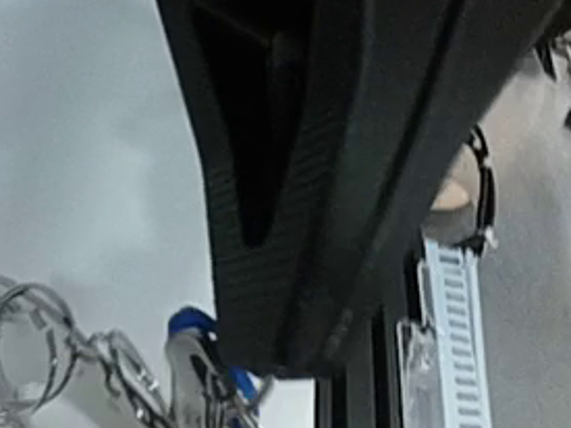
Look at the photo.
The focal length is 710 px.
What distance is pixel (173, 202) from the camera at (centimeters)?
45.5 cm.
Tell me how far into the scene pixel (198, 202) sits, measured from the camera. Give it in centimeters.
46.3 cm.
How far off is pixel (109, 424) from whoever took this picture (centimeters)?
35.7 cm.
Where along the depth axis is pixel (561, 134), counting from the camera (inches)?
27.0 in.
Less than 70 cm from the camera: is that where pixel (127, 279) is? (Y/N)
Y.
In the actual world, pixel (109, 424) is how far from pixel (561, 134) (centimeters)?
52.8 cm.
